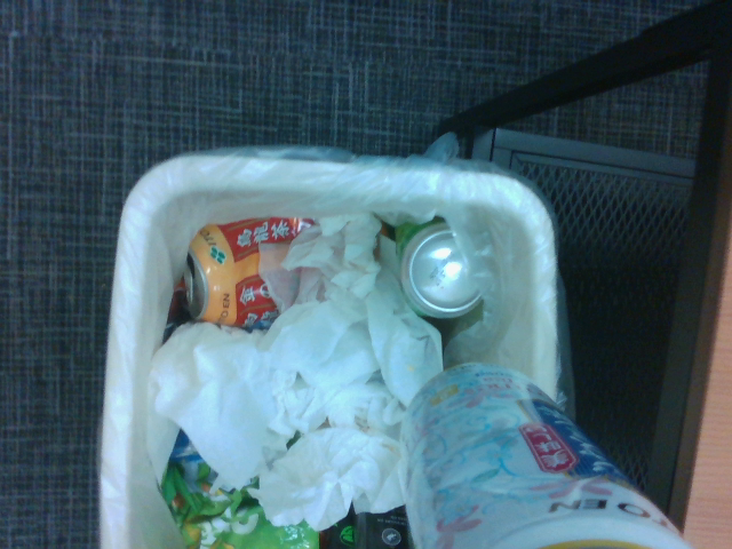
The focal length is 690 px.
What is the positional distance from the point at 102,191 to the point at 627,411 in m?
0.45

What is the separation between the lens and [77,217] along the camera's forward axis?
50.2 centimetres

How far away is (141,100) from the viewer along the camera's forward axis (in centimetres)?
50.0

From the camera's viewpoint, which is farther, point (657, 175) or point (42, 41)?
point (657, 175)

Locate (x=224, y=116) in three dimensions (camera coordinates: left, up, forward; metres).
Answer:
(0.105, 0.111, 0.512)

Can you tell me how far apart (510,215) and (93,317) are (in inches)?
12.90

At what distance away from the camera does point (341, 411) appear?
15.40 inches

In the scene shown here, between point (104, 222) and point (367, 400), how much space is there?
0.25 m

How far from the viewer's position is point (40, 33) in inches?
19.06

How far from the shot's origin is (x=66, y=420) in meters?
0.52

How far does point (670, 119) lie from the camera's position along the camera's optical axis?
606mm

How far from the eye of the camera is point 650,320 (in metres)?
0.57

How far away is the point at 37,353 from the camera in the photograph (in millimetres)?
508

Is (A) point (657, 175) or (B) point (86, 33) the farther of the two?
(A) point (657, 175)

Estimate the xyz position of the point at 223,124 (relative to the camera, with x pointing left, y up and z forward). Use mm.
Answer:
(106, 105, 512)

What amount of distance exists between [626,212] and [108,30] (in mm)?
414

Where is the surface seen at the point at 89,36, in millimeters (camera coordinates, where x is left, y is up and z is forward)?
(194, 162, 490)

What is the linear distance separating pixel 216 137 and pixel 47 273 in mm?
156

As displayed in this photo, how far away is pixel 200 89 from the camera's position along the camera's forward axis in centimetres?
50.7

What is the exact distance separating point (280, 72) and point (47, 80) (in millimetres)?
162
